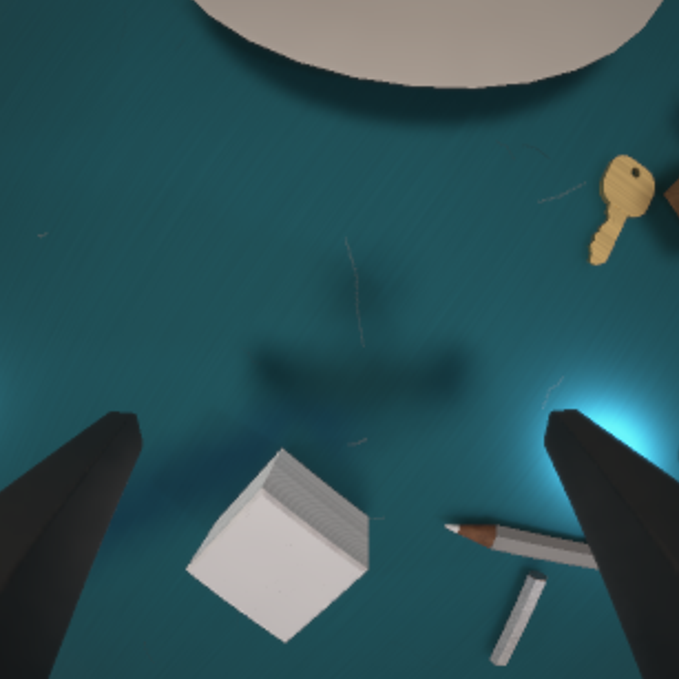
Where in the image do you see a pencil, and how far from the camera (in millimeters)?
(527,545), 167 millimeters

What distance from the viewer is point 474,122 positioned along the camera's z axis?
16.3 centimetres

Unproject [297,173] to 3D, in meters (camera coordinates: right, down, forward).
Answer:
(-0.014, -0.056, 0.168)

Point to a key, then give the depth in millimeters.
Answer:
(620,202), 159 millimeters

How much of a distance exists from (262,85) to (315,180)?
41 mm

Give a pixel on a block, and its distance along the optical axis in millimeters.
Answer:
[284, 547], 139 millimeters

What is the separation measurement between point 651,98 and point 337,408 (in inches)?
6.66

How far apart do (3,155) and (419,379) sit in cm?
19.0

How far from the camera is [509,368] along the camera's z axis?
171 millimetres

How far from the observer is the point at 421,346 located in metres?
0.171

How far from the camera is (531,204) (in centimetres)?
16.5

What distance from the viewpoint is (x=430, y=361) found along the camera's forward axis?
0.564 ft

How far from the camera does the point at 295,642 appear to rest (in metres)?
0.186

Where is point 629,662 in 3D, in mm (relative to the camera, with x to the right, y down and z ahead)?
(135, 154, 181)

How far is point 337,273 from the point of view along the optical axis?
0.559 ft

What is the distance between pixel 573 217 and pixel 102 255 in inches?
6.74

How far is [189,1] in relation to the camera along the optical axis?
163mm
